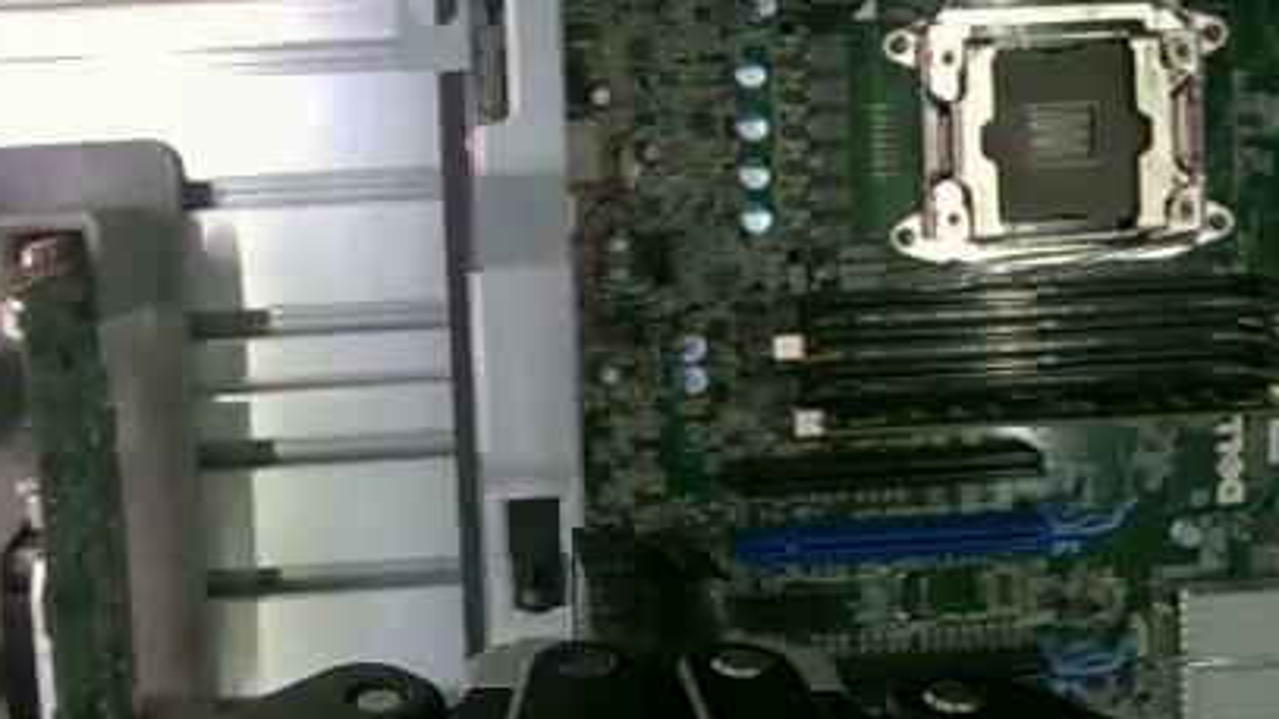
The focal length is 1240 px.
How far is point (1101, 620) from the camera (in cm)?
36.8
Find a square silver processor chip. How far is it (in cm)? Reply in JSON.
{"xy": [1063, 111], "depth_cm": 36.0}
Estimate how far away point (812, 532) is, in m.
0.363
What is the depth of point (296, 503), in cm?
38.0
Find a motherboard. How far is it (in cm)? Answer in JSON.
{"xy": [1041, 177], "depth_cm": 36.0}
